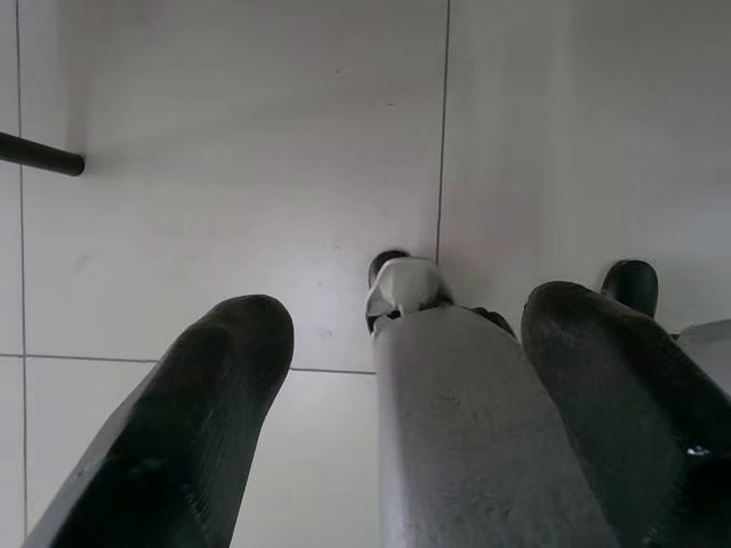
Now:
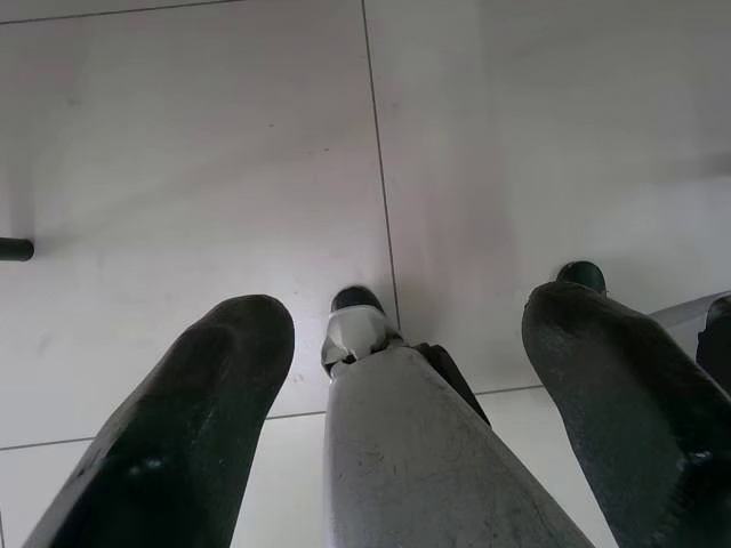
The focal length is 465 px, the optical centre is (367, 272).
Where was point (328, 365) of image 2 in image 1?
[371, 318]
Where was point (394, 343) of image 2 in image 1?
[443, 304]
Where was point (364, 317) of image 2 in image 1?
[421, 270]
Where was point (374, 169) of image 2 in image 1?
[435, 132]
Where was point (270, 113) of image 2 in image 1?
[336, 58]
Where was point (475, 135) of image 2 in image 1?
[547, 110]
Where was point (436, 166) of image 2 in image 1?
[501, 138]
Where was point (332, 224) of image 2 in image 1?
[384, 183]
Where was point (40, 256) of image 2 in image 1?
[89, 173]
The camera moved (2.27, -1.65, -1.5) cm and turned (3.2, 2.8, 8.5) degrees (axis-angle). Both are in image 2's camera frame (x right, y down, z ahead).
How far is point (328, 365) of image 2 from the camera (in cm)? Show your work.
Match in image 1: (371, 318)
Lens distortion: small
With the camera's turn undone = (371, 318) rotated by (-3.2, -2.8, -8.5) degrees = (357, 345)
Disparity in x = 357 − 328 = 29 px
Pixels from centre = 357 − 367 = -10 px
Depth = (focal length × move right − pixels from centre × move ahead) ÷ disparity = (465 × 2.27 − (-10) × (-1.5)) ÷ 29 = (1055.55 − 15) ÷ 29 = 1040.55 ÷ 29 = 35.9 cm
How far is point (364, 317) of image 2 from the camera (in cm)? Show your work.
Match in image 1: (421, 270)
Lens distortion: small
With the camera's turn undone = (421, 270) rotated by (-3.2, -2.8, -8.5) degrees = (399, 290)
Disparity in x = 399 − 364 = 35 px
Pixels from centre = 399 − 367 = 32 px
Depth = (focal length × move right − pixels from centre × move ahead) ÷ disparity = (465 × 2.27 − 32 × (-1.5)) ÷ 35 = (1055.55 − (-48)) ÷ 35 = 1103.55 ÷ 35 = 31.5 cm
